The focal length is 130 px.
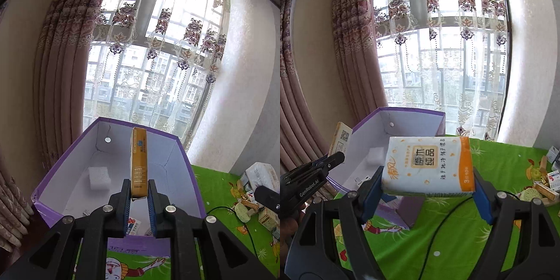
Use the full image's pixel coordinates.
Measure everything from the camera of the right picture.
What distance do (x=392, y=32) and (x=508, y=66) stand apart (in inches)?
30.11

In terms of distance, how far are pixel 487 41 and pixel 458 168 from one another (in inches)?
26.96

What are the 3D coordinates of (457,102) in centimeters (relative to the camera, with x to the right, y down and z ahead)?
(22.3, -22.4, 74.7)

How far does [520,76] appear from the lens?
484 mm

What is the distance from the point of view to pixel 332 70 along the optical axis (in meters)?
0.620

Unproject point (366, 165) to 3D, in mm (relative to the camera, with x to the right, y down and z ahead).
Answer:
(-169, 81, 392)

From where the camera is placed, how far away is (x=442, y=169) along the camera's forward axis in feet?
0.325

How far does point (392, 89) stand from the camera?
0.840m

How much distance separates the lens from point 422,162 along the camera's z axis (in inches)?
4.12

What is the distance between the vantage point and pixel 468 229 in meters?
0.216

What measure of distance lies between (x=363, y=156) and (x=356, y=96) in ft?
1.642

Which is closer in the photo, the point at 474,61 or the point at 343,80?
the point at 474,61

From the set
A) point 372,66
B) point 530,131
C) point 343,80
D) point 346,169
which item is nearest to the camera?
point 346,169

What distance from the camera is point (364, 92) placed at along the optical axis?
703 millimetres

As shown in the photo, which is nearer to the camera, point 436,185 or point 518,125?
point 436,185

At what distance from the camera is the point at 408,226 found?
220 mm

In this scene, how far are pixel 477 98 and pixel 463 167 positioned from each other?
70.4 cm

